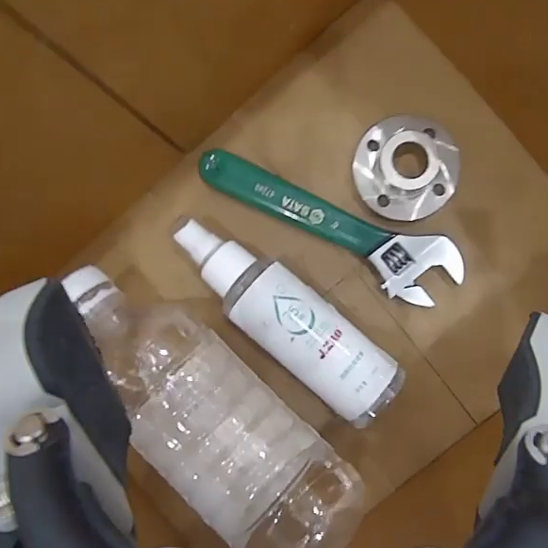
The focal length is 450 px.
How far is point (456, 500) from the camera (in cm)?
20.9
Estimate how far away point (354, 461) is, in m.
0.254
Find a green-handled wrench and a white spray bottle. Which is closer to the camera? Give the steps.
Green-handled wrench: at (320, 227), depth ~ 24.4 cm
White spray bottle: at (335, 365), depth ~ 22.1 cm
Compare the depths: 22.1 < 24.4
Closer: white spray bottle
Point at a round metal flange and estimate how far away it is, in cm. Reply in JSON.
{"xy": [406, 164], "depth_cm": 24.6}
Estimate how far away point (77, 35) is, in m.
0.149
